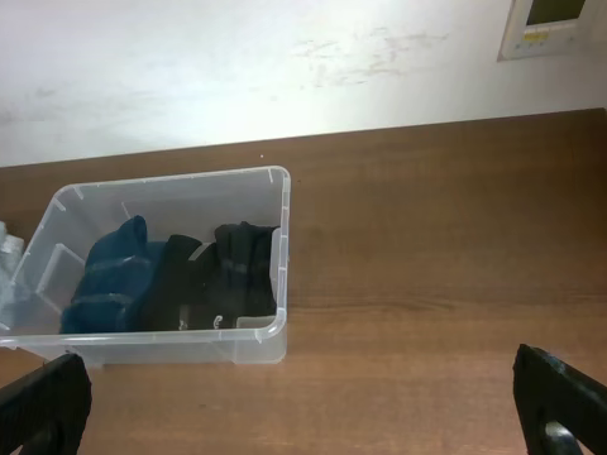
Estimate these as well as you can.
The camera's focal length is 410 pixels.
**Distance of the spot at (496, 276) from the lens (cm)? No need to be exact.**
63

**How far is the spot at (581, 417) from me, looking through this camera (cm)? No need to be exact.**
7

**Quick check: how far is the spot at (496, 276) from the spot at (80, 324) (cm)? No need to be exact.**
62

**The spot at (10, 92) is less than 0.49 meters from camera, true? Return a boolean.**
False

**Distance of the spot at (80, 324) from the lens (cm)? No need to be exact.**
58

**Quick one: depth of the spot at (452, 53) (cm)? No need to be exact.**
75

